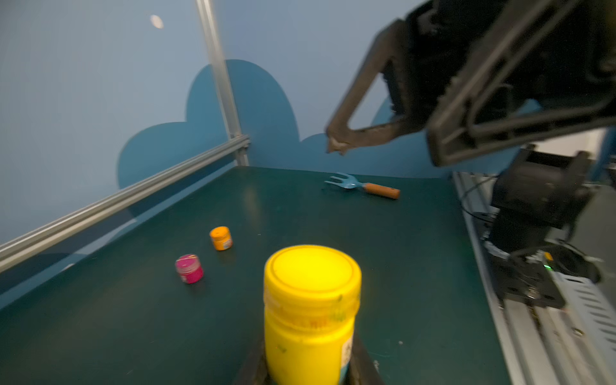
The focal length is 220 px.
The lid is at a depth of 0.067 m.
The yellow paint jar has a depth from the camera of 0.060 m.
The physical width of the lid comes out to 0.029 m.
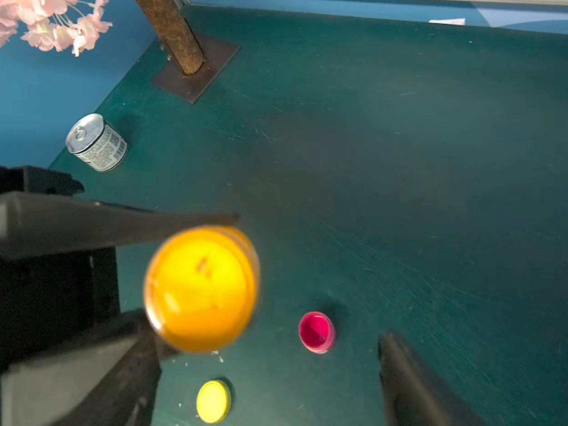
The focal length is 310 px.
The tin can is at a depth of 0.524 m.
